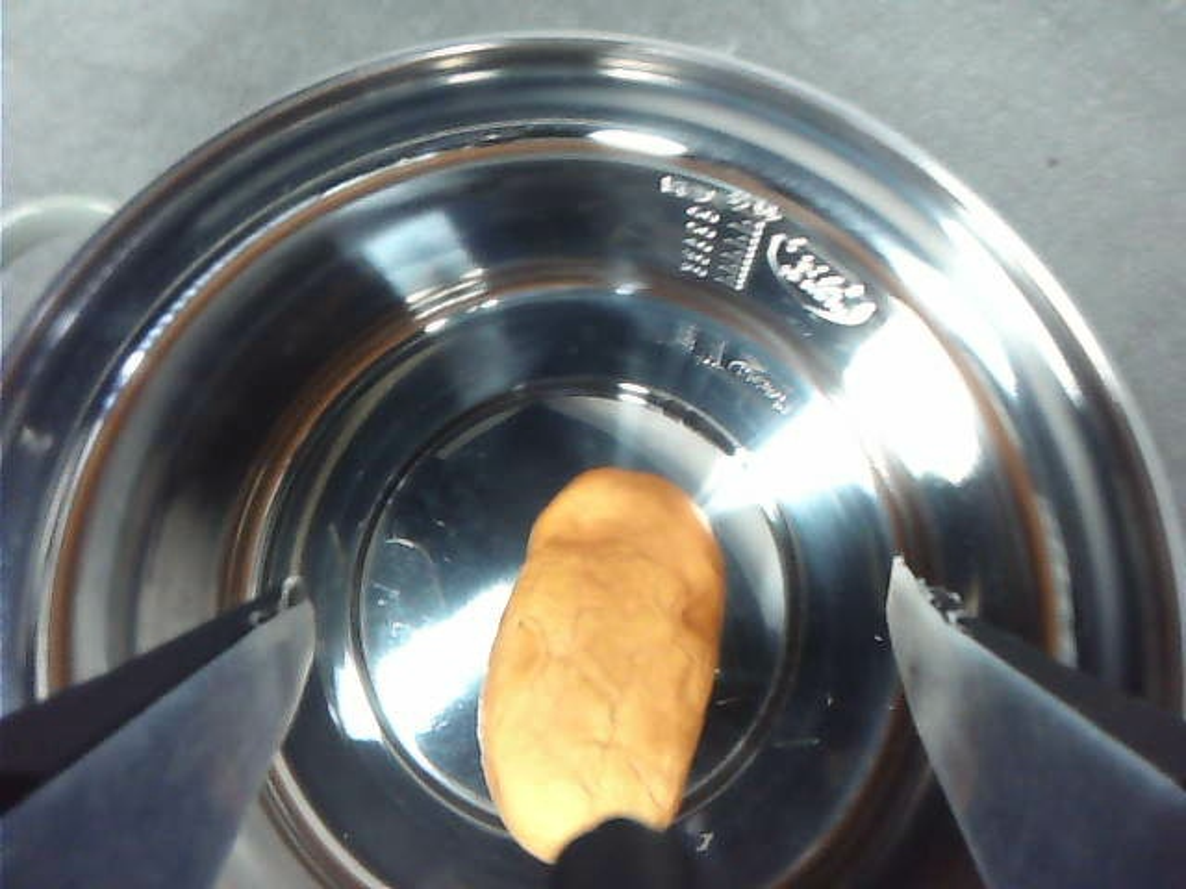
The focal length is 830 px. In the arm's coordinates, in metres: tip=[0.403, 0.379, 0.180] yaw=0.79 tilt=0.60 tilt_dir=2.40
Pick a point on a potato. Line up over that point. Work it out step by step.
Potato: pixel (603, 656)
Going straight down, the gripper lands at: (610, 611)
Gap right in the image: about -0.001 m
Gap up in the image: about -0.010 m
Image right, in the arm's axes = (cos(yaw), sin(yaw)) = (cos(0.79), sin(0.79)) = (0.704, 0.710)
Image up, in the arm's axes = (-sin(yaw), cos(yaw)) = (-0.710, 0.704)
Move = gap right * image right + gap up * image up = -0.001 * (0.704, 0.710) + (-0.010) * (-0.710, 0.704) = (0.006, -0.008) m
Goal = tip + move = (0.403, 0.379) + (0.006, -0.008) = (0.409, 0.371) m
Distance to move = sqrt(0.006^2 + (-0.008)^2) = 0.010 m
Already lined up (within 0.02 m)? 0.010 < 0.02, so yes
